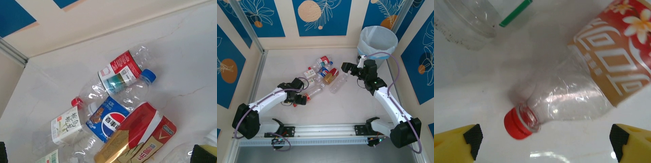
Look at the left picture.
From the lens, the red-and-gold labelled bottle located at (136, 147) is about 29.8 cm away.
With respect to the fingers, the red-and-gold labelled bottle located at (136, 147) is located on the right.
